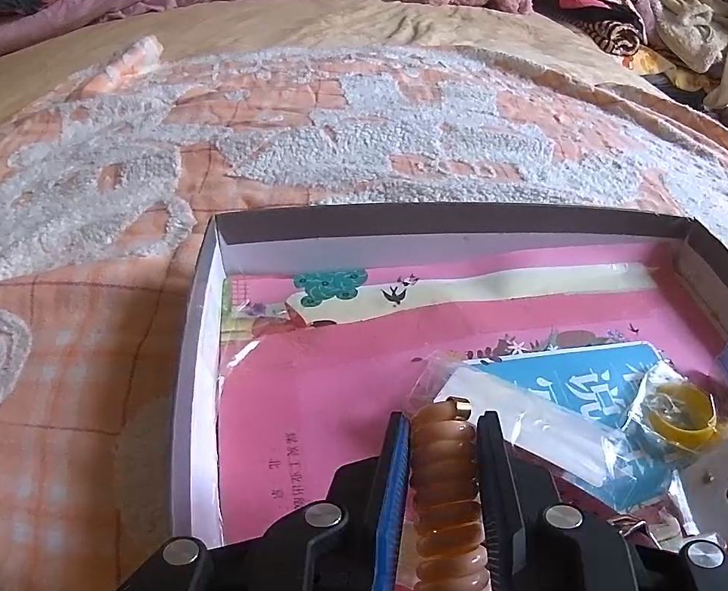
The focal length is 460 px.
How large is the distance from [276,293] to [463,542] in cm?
15.8

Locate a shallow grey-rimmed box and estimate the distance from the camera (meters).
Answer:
(443, 211), 0.233 meters

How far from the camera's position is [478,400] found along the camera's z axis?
0.166 meters

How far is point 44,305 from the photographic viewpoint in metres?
0.206

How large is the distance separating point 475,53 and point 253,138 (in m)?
0.421

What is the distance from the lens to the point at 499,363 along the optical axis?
196 millimetres

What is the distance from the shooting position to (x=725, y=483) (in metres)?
0.130

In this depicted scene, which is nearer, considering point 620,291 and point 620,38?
point 620,291

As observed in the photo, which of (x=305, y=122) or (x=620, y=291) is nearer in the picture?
(x=620, y=291)

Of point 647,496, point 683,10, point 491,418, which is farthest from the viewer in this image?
point 683,10

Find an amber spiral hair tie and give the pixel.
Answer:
(447, 516)

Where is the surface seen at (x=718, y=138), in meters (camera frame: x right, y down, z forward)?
(0.511, -0.245, 0.512)

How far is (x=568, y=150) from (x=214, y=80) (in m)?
0.395

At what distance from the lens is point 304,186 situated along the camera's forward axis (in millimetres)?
305

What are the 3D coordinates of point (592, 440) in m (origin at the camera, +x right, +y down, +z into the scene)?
(0.088, 0.057, 0.160)

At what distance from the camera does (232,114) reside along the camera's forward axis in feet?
1.304

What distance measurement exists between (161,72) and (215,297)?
0.471 metres

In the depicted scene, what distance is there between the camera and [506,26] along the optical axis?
3.106 feet

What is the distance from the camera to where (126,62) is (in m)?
0.495
